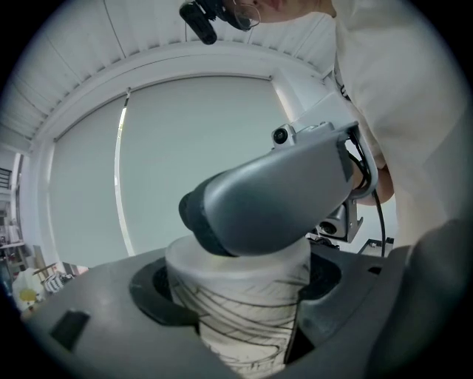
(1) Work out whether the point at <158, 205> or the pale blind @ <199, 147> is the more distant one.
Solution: The pale blind @ <199, 147>
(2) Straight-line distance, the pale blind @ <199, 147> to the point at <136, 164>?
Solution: 0.560 metres
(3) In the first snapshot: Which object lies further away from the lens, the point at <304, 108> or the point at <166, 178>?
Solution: The point at <304, 108>
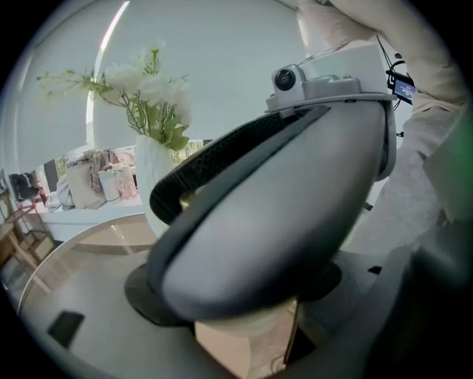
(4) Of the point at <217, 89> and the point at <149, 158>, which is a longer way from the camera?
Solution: The point at <217, 89>
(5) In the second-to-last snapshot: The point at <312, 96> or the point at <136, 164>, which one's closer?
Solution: The point at <136, 164>
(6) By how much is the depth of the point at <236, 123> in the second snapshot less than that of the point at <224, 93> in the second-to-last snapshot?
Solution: 0.354 metres
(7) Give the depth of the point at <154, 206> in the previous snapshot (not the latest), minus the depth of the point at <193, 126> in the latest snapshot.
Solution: 0.137 metres
